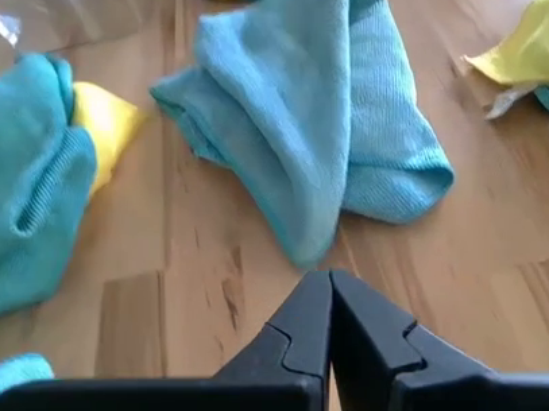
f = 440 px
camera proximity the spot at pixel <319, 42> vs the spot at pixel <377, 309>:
The spot at pixel <377, 309>.
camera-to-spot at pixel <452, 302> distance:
0.224 m.
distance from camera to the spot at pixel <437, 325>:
0.219 m.
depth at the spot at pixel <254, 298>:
0.248 m.
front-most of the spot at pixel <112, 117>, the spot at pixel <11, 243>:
The spot at pixel <11, 243>.
